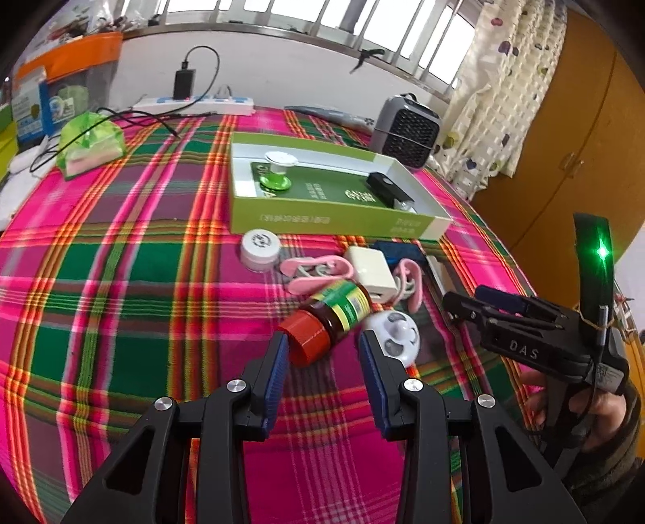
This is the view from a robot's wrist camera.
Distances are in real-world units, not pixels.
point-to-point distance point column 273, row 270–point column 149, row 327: 9.4 cm
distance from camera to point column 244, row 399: 7.3 cm
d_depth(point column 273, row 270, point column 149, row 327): 5.7 cm
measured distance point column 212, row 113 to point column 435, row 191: 44.3 cm
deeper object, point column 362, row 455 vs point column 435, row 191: point column 435, row 191
